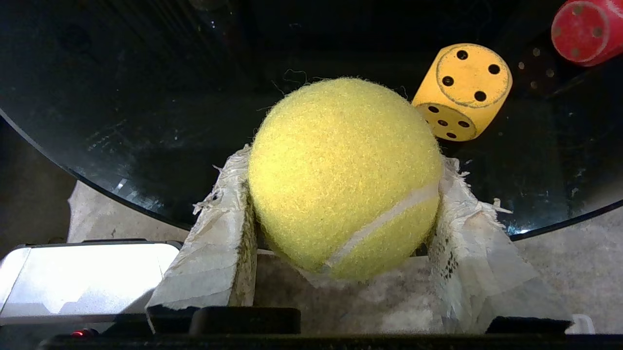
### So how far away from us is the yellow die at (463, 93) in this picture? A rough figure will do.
Roughly 19 cm from the viewpoint.

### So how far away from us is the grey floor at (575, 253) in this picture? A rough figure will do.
Roughly 61 cm from the viewpoint.

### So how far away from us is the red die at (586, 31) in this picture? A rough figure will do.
Roughly 22 cm from the viewpoint.

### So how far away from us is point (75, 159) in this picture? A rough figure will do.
Roughly 25 cm from the viewpoint.

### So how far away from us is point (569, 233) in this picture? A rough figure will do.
Roughly 61 cm from the viewpoint.

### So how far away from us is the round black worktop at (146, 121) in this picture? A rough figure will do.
Roughly 26 cm from the viewpoint.

